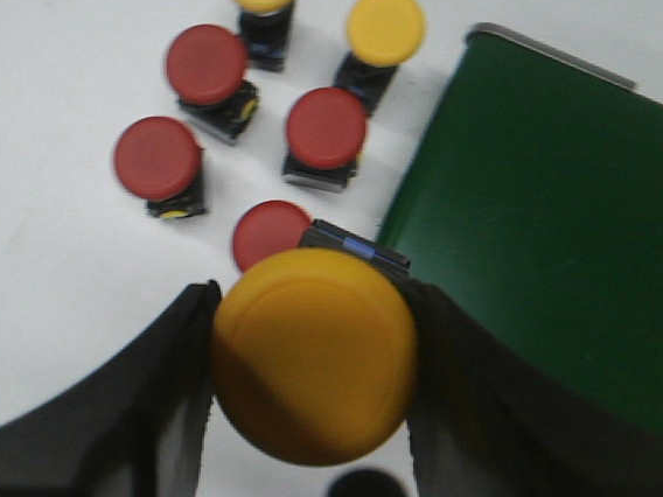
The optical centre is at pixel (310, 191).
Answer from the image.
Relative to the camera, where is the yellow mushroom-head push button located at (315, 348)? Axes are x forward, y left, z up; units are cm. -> (10.3, -0.1, -2.8)
